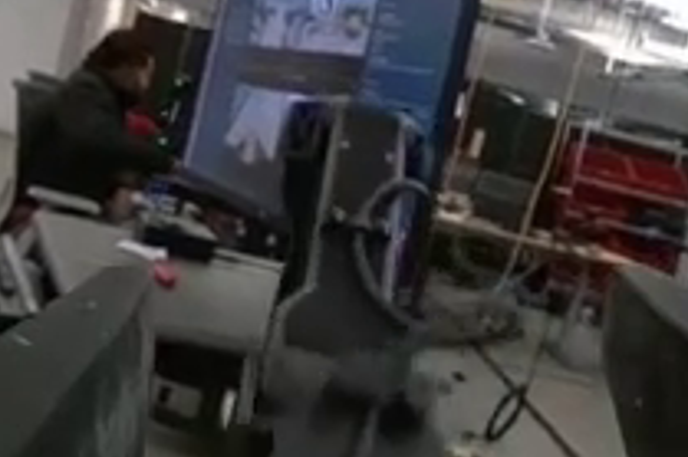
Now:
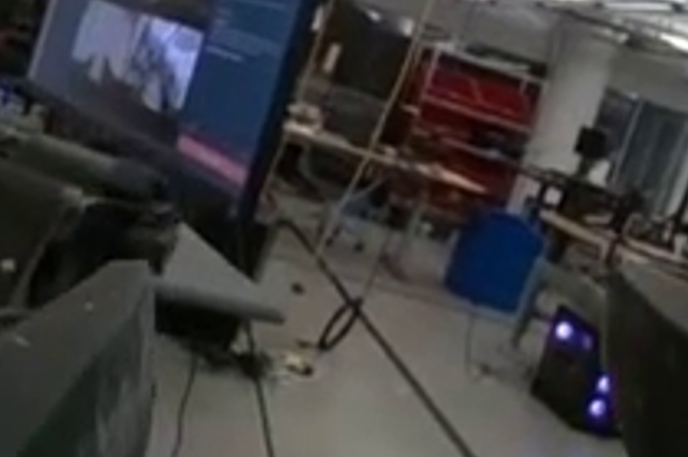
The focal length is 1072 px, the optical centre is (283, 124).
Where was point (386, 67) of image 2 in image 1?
[533, 149]
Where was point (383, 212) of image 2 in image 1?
[542, 297]
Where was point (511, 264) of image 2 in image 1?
hidden
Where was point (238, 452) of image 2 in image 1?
out of view
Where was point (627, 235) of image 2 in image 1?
out of view
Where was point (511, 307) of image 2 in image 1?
hidden
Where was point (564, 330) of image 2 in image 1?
out of view
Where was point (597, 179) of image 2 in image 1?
out of view
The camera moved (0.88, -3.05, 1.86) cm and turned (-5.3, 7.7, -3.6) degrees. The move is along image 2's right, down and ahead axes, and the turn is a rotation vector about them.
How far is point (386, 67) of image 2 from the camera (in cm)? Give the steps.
Same point in image 1: (533, 149)
Lens distortion: small
Without the rotation = (533, 149) rotated by (5.3, -7.7, 3.6) degrees = (386, 61)
Parallax in y = 61 − 67 = -6 px, too small to triangulate
Estimated depth ≈ 560.3 cm
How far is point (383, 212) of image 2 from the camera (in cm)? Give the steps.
Same point in image 1: (542, 297)
Lens distortion: small
Without the rotation = (542, 297) rotated by (5.3, -7.7, 3.6) degrees = (384, 205)
Parallax in y = 205 − 212 = -7 px, too small to triangulate
Estimated depth ≈ 587.5 cm
